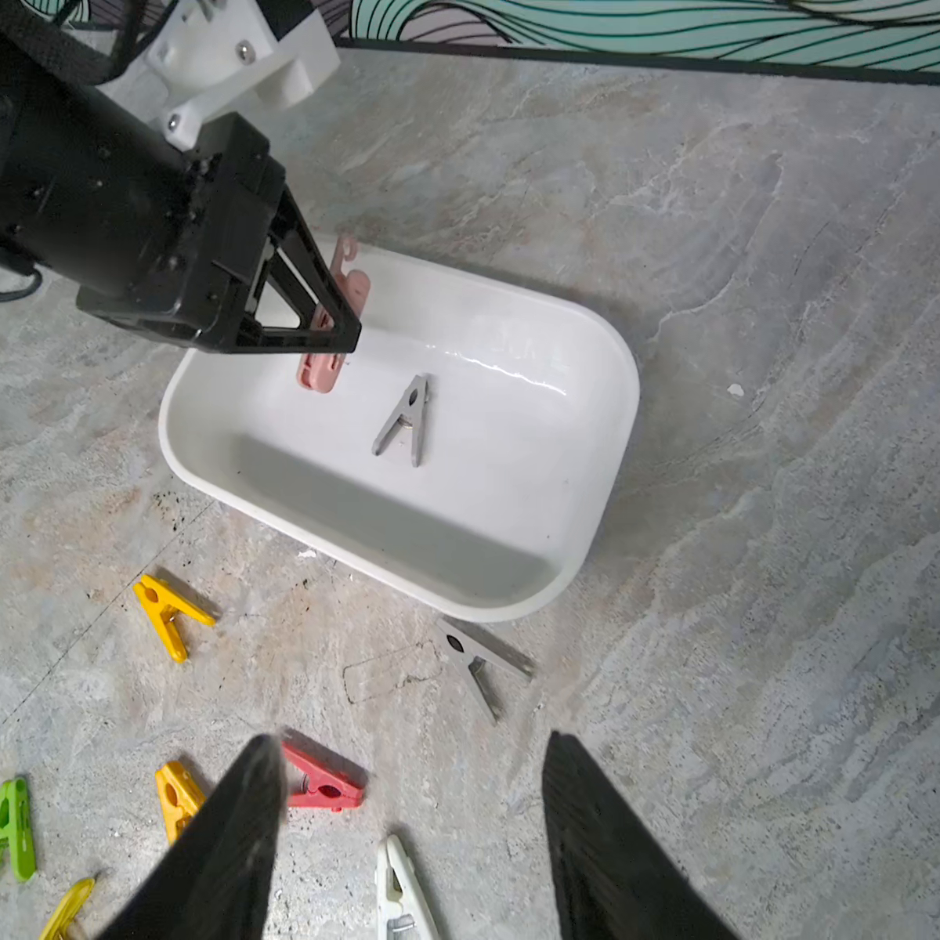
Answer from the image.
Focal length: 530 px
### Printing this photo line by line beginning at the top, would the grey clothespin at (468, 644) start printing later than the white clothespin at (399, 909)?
No.

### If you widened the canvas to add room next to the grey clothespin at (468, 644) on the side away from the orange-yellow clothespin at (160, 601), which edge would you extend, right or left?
Right.

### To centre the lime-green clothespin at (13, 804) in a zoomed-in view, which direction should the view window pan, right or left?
Left.

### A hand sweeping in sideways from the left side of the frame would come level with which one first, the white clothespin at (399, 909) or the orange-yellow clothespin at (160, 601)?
The orange-yellow clothespin.

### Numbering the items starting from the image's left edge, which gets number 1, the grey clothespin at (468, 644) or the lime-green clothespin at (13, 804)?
The lime-green clothespin.

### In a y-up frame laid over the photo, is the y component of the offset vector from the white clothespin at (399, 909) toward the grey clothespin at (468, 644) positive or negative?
Positive.

